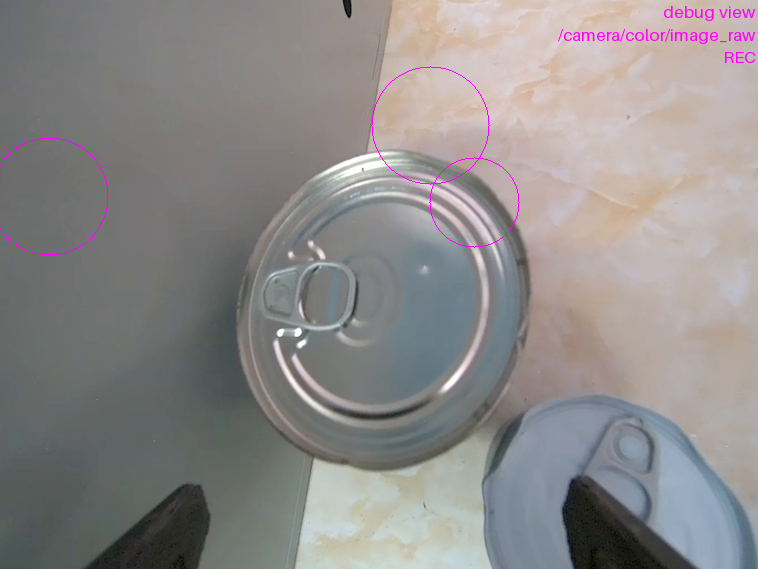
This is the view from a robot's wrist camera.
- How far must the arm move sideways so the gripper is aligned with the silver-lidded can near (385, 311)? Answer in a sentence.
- The lateral offset of the silver-lidded can near (385, 311) from the gripper fingertips is 2 mm right.
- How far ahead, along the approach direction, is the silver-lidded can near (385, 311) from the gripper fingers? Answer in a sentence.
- Projected onto the approach axis, the distance from the fingertips to the silver-lidded can near (385, 311) comes to 29 mm.
